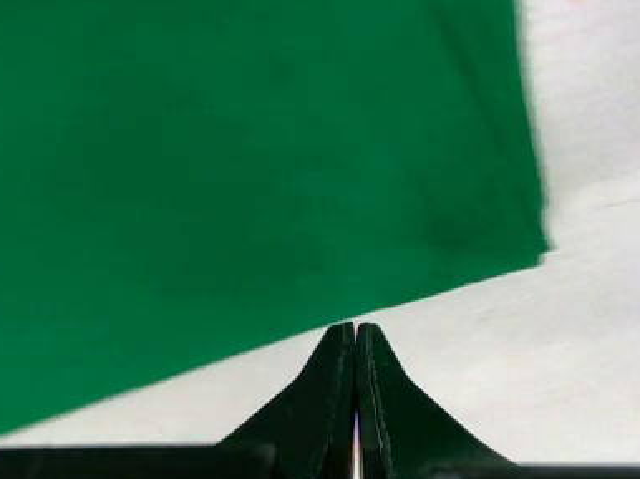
Which of point <186, 25> or point <400, 198> is the shorter distance from the camera?
a. point <400, 198> b. point <186, 25>
=> b. point <186, 25>
Estimate the distance between the camera and point <602, 184>.
a. 16.9cm b. 11.9cm
=> a. 16.9cm
How far does point <431, 143> lie from the point of view of this shot?
a. 9.0cm b. 27.5cm c. 15.7cm
=> c. 15.7cm
How do point <15, 327> and point <224, 37> compare, which is closer to the camera?
a. point <224, 37> b. point <15, 327>
=> a. point <224, 37>
In the actual world, point <468, 70> is how far from point <15, 327>?
a. 9.1cm b. 13.3cm
=> b. 13.3cm
How far does the camera sit from point <468, 70>?
a. 3.1cm b. 5.2cm c. 14.9cm d. 8.8cm
=> c. 14.9cm
how far away is point <431, 143> from point <602, 184>
a. 2.1cm b. 1.3cm c. 3.2cm d. 5.0cm
=> d. 5.0cm
